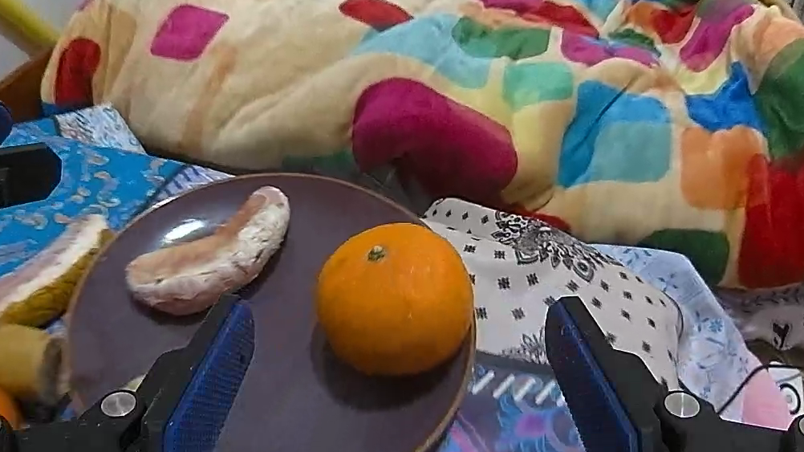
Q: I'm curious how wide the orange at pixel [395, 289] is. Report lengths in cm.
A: 6.2 cm
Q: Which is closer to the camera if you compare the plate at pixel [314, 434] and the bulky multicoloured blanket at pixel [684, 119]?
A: the plate
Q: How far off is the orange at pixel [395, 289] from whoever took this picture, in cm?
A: 18.2 cm
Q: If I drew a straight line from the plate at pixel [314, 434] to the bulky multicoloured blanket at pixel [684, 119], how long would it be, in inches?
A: 19.2 in
